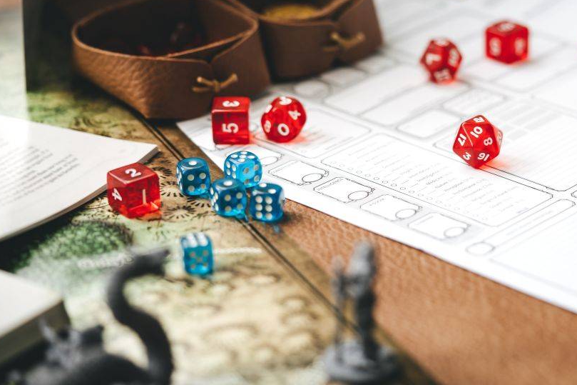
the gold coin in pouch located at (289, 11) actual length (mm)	29
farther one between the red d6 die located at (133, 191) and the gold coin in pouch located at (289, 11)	gold coin in pouch
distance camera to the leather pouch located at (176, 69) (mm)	655
